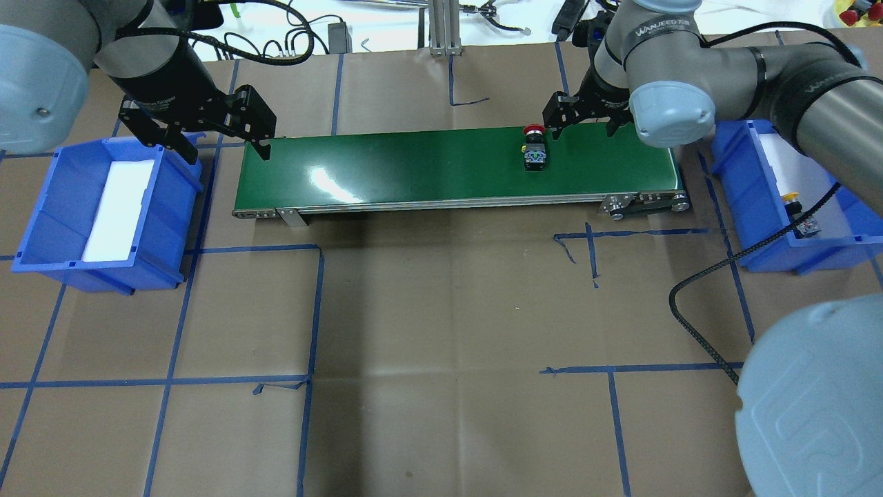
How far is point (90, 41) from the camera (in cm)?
32.3
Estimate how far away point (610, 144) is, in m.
0.87
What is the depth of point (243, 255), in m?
0.90
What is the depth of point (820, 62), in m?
0.45
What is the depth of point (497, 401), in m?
0.77
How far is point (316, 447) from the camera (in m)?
0.75
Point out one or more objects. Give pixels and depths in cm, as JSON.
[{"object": "black power adapter", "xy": [340, 39], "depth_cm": 121.0}]
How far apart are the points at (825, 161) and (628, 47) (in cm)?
22.1
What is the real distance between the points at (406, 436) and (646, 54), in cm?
61.4
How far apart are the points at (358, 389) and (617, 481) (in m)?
0.42
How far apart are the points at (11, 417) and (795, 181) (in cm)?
140.6
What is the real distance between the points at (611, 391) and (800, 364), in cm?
57.6
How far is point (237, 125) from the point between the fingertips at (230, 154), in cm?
7.6
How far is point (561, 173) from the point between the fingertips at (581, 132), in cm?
8.6
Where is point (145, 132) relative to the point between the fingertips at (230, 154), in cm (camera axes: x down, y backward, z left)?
-1.1, 6.4, 6.3
